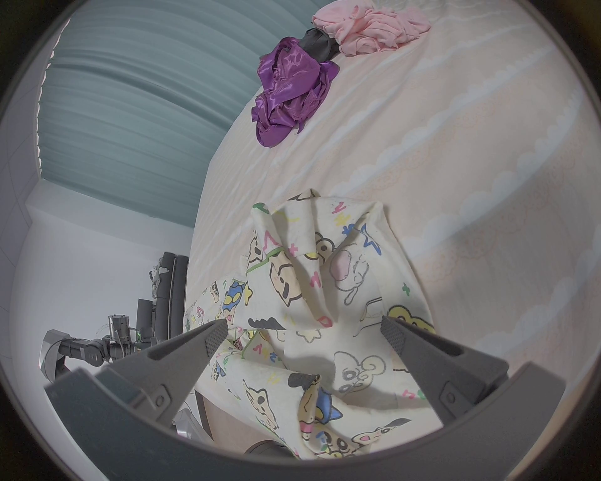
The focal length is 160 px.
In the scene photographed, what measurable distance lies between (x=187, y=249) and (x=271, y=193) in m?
2.363

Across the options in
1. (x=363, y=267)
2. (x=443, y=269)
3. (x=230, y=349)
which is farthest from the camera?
(x=230, y=349)

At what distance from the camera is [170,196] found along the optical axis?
163.8 centimetres

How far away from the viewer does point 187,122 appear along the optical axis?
1.047m

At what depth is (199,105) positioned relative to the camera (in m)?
0.961

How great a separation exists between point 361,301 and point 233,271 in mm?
230

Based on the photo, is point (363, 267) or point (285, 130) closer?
point (363, 267)

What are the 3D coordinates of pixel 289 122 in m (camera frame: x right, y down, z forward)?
(-0.019, -0.200, 0.239)

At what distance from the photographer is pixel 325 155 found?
0.179 metres

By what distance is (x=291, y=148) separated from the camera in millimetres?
243

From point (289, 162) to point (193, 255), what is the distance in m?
0.601

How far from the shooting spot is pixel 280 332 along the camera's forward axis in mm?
158

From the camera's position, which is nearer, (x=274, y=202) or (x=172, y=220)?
(x=274, y=202)

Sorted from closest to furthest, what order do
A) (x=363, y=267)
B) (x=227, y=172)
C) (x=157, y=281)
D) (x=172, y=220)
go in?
1. (x=363, y=267)
2. (x=227, y=172)
3. (x=157, y=281)
4. (x=172, y=220)

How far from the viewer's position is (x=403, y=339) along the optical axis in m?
0.062

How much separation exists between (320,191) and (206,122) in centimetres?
160.7

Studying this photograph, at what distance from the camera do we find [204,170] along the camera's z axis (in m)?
1.528

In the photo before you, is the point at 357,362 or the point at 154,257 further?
the point at 154,257

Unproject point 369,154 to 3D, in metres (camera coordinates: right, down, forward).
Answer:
(0.064, -0.080, 0.134)

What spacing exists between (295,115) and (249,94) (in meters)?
1.320

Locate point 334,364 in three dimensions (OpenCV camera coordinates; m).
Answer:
(0.024, 0.086, 0.095)

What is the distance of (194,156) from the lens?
1345 mm

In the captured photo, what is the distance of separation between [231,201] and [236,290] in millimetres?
270
